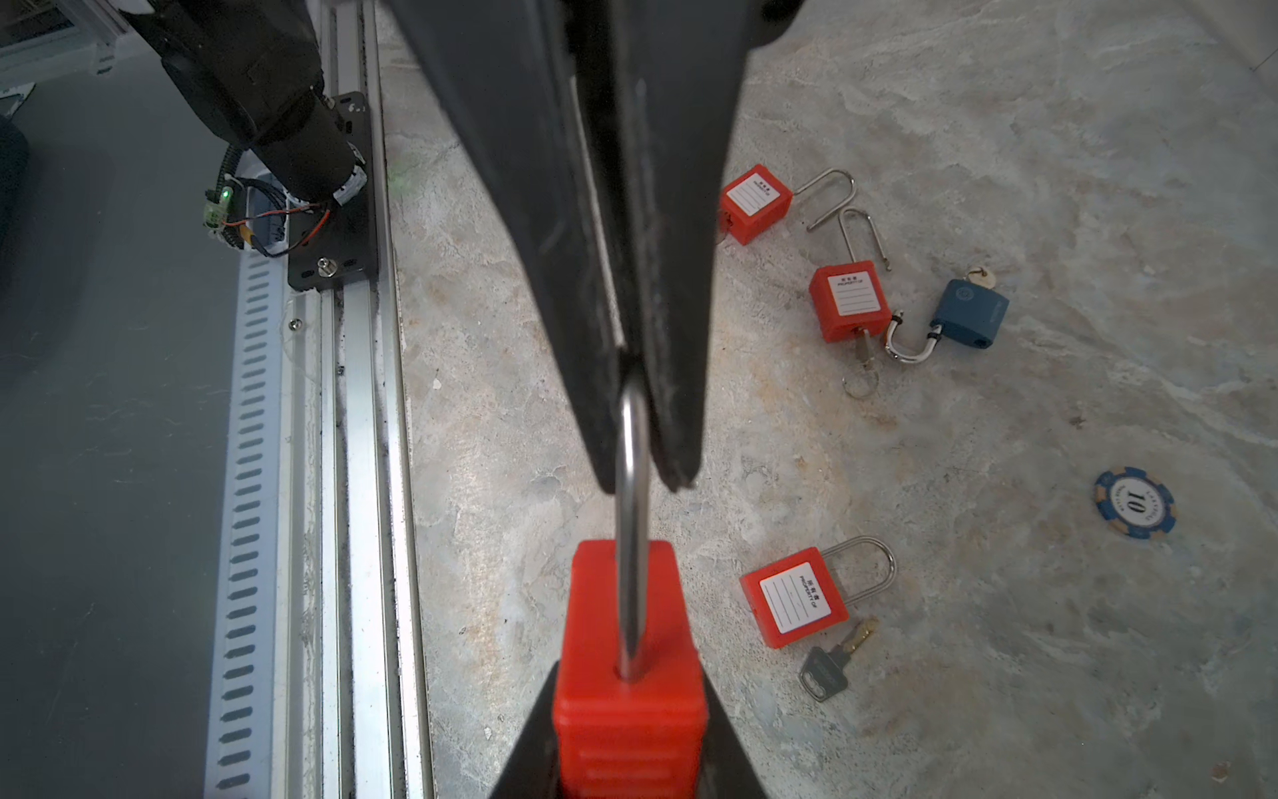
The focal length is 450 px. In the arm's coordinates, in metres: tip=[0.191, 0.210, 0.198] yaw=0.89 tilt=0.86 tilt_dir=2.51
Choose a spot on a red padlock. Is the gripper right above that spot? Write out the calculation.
Red padlock: at (792, 592)
Going straight down, the gripper lands at: (610, 687)
Gap right in the image ≈ 0.093 m
Gap up in the image ≈ 0.029 m
Image right, in the arm's axes = (cos(yaw), sin(yaw)) = (cos(0.89), sin(0.89)) = (0.629, 0.777)
Image up, in the arm's axes = (-sin(yaw), cos(yaw)) = (-0.777, 0.629)
Move = gap right × image right + gap up × image up = 0.093 × (0.629, 0.777) + 0.029 × (-0.777, 0.629) = (0.036, 0.091) m
New position = tip + move = (0.191, 0.210) + (0.036, 0.091) = (0.227, 0.301) m
Length of the move = √(0.036² + 0.091²) = 0.098 m
Lined up (within 0.02 m)? 0.098 ≥ 0.02, so no
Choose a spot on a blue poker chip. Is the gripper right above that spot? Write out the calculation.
Blue poker chip: at (1133, 497)
Going straight down, the gripper lands at: (610, 687)
Gap right in the image ≈ 0.302 m
Gap up in the image ≈ 0.079 m
Image right, in the arm's axes = (cos(yaw), sin(yaw)) = (cos(0.89), sin(0.89)) = (0.629, 0.777)
Image up, in the arm's axes = (-sin(yaw), cos(yaw)) = (-0.777, 0.629)
Move = gap right × image right + gap up × image up = 0.302 × (0.629, 0.777) + 0.079 × (-0.777, 0.629) = (0.129, 0.284) m
New position = tip + move = (0.191, 0.210) + (0.129, 0.284) = (0.320, 0.494) m
Length of the move = √(0.129² + 0.284²) = 0.312 m
Lined up (within 0.02 m)? 0.312 ≥ 0.02, so no
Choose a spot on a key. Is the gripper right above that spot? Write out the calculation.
Key: at (823, 678)
Going straight down, the gripper lands at: (610, 687)
Gap right in the image ≈ 0.110 m
Gap up in the image ≈ -0.012 m (measured parallel to the ground, though from here the point appears above the landing spot)
Image right, in the arm's axes = (cos(yaw), sin(yaw)) = (cos(0.89), sin(0.89)) = (0.629, 0.777)
Image up, in the arm's axes = (-sin(yaw), cos(yaw)) = (-0.777, 0.629)
Move = gap right × image right + gap up × image up = 0.110 × (0.629, 0.777) + (-0.012) × (-0.777, 0.629) = (0.079, 0.078) m
New position = tip + move = (0.191, 0.210) + (0.079, 0.078) = (0.270, 0.288) m
Length of the move = √(0.079² + 0.078²) = 0.111 m
Lined up (within 0.02 m)? 0.111 ≥ 0.02, so no
